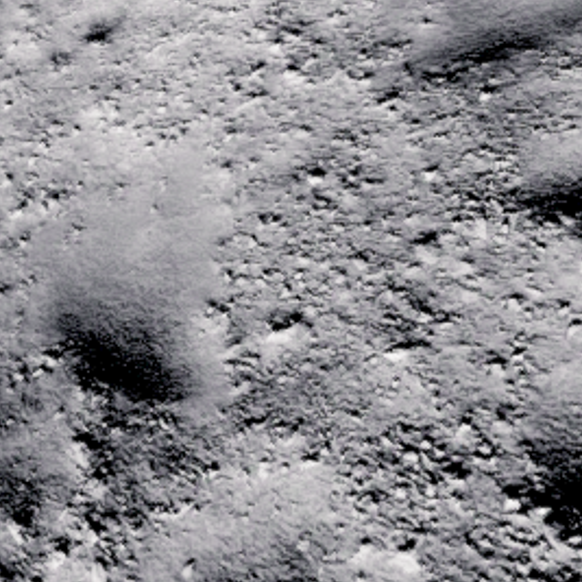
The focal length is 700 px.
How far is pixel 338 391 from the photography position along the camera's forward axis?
9.95ft

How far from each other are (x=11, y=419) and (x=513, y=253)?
2650mm

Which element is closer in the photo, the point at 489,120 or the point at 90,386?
the point at 489,120

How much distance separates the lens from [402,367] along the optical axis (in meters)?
2.95

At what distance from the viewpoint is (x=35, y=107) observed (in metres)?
5.08

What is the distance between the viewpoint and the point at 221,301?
3.54 meters

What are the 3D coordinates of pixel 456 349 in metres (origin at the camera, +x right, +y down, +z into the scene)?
(0.65, 0.20, 2.88)

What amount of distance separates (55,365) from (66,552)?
0.95 m

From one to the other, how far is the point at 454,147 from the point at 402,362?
3.56 ft

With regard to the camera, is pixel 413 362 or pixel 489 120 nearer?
pixel 413 362

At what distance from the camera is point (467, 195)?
3165mm

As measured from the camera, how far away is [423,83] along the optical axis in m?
3.59

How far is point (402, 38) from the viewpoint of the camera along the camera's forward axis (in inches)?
151

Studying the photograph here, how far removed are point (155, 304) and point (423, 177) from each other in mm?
1529

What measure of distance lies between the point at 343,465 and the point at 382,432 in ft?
0.64

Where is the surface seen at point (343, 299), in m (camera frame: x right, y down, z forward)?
(0.23, 0.01, 3.22)

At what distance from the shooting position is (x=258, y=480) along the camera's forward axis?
3027 mm

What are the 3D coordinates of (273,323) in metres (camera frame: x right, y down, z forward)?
(-0.08, 0.12, 3.33)

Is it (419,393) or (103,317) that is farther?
(103,317)

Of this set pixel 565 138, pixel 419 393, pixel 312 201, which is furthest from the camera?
pixel 312 201

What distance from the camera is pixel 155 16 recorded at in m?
4.94

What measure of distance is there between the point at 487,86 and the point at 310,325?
1483mm

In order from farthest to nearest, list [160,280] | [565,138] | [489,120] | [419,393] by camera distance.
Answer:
[160,280]
[489,120]
[565,138]
[419,393]
